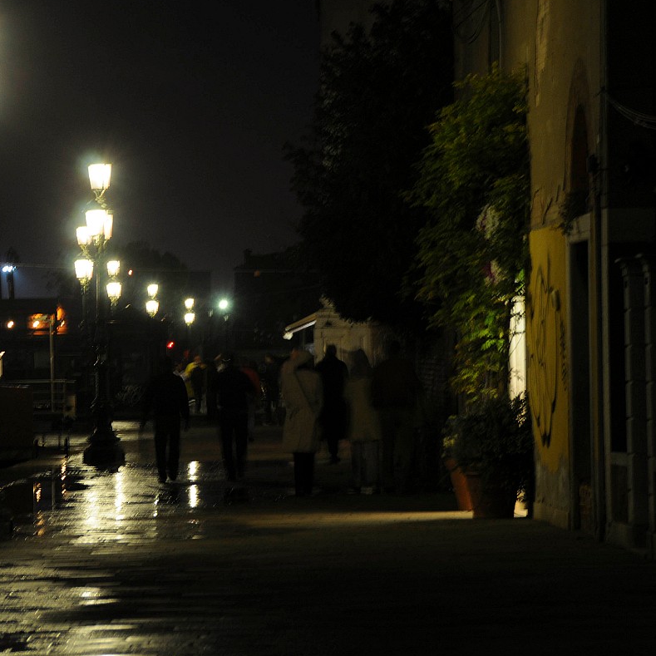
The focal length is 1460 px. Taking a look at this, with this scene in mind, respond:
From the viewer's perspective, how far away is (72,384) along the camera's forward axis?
4033 centimetres

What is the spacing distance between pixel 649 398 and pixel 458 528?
2.64 m

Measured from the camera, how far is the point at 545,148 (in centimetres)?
1317

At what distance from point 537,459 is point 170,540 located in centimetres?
367

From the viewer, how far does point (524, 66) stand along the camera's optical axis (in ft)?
48.7

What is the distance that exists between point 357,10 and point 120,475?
31979 millimetres

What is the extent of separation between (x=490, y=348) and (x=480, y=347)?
0.17m

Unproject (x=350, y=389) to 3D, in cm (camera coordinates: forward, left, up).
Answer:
(1797, -28, -76)

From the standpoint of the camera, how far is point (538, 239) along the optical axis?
43.9 feet

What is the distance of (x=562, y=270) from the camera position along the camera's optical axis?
12300 mm

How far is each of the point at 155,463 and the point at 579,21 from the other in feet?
45.7

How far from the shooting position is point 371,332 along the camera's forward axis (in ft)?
123

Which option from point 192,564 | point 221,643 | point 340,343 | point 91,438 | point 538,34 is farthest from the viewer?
point 340,343

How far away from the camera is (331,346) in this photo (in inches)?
906

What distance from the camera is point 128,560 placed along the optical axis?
33.0ft

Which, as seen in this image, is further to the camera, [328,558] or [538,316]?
[538,316]

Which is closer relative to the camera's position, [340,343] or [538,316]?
[538,316]

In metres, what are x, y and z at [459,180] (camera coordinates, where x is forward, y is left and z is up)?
(16.38, -1.47, 1.65)

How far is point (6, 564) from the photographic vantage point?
385 inches

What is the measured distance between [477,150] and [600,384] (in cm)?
539

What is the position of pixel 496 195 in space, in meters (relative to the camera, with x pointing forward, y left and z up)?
(15.20, -1.75, 1.37)

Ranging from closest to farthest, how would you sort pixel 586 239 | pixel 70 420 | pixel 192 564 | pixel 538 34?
pixel 192 564, pixel 586 239, pixel 538 34, pixel 70 420

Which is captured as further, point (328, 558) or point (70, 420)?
point (70, 420)
